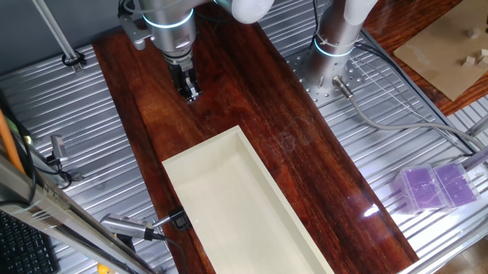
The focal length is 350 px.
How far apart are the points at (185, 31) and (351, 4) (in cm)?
44.5
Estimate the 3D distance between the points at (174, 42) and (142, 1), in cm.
10.3
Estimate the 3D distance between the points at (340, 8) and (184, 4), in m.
0.462
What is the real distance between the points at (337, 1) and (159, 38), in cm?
49.2
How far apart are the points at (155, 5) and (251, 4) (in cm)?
17.4
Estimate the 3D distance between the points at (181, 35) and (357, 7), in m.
0.472
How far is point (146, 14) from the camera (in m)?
0.671
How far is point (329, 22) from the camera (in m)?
0.993
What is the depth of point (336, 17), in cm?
96.5
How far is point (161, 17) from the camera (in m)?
0.661
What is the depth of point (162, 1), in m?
0.631
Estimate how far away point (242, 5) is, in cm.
61.6
